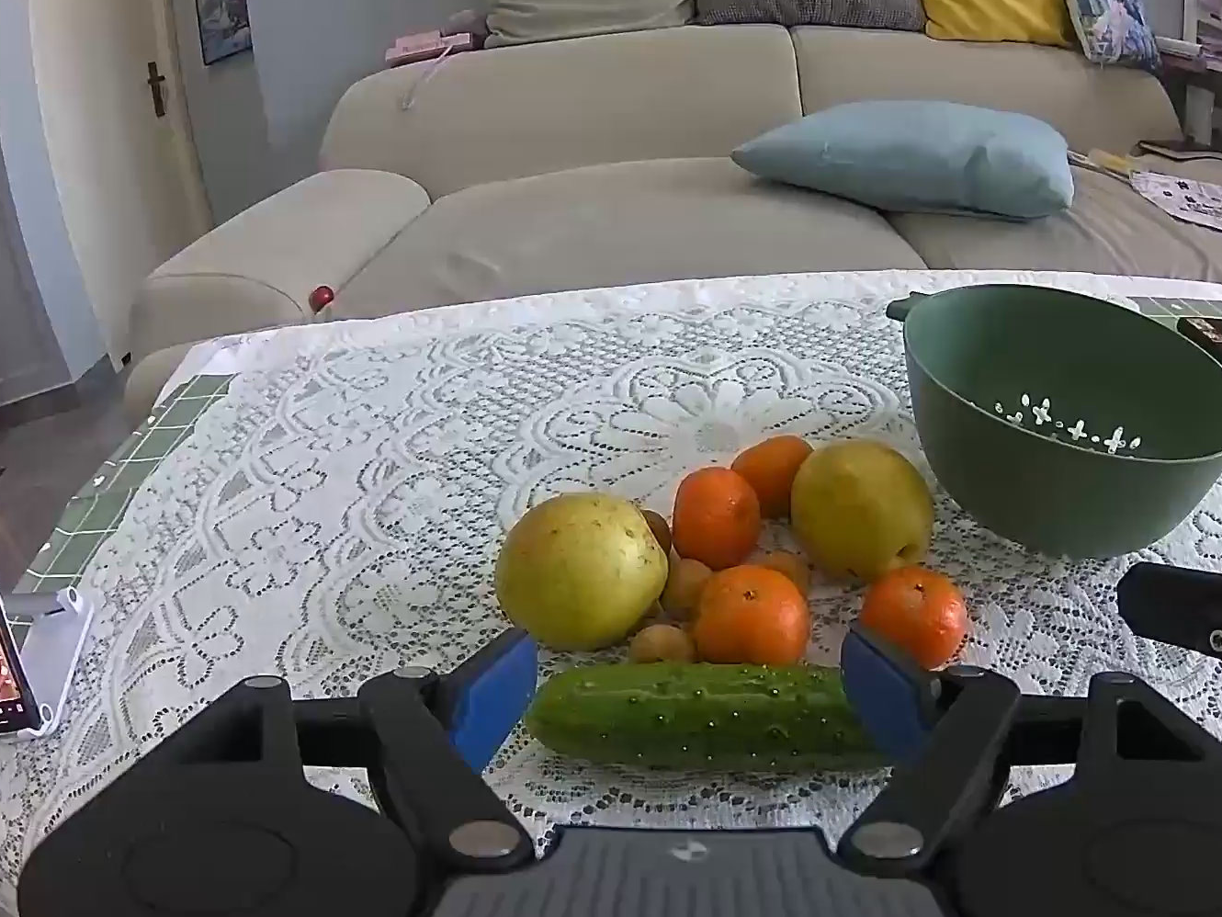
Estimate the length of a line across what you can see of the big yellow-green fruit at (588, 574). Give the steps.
Physical span ≈ 6.2 cm
Endpoints: (517, 522), (643, 615)
Apparent span = sqrt((643 - 517)^2 + (615 - 522)^2) = 157 px
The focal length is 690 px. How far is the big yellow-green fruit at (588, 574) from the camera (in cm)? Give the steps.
Depth = focal length * physical span / apparent span = 690 * 6.2 / 157 = 27.2 cm
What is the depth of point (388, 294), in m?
0.709
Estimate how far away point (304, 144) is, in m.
1.317
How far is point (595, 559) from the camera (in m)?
0.257
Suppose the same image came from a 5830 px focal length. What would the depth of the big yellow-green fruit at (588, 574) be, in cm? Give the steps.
Depth = focal length * physical span / apparent span = 5830 * 6.2 / 157 = 230.2 cm
